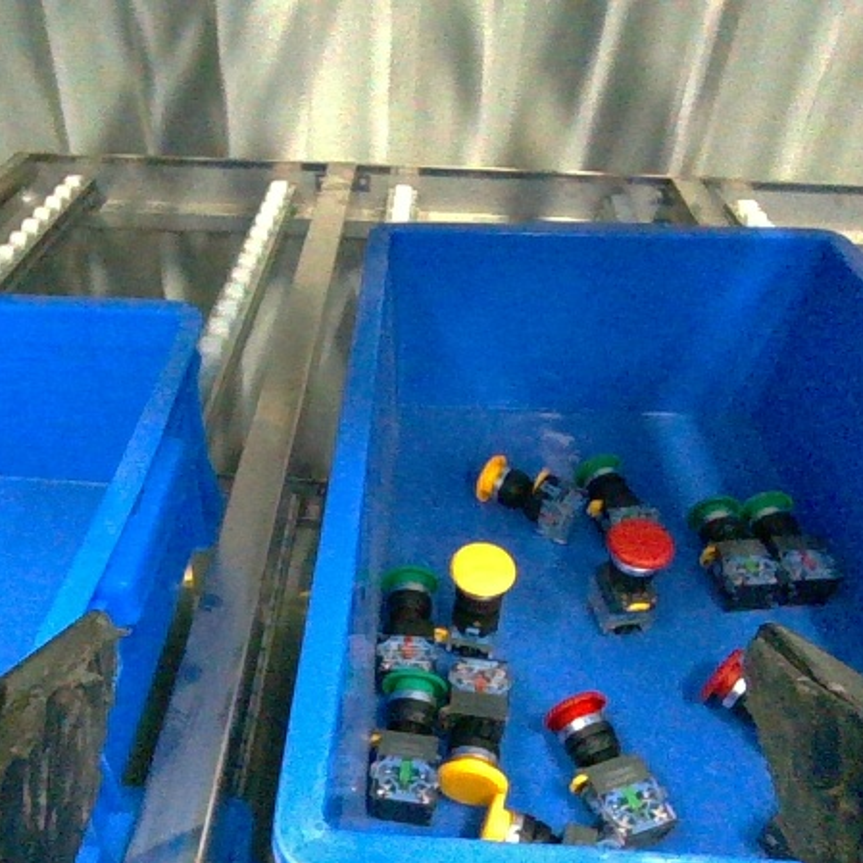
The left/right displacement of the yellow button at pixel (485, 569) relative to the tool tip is 0.064 meters to the right.
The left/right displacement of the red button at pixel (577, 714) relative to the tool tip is 0.112 meters to the right.
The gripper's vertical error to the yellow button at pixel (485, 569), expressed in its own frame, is 0.205 meters down.
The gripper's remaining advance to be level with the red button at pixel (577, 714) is 0.223 meters.
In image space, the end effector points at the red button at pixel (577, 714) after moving down.
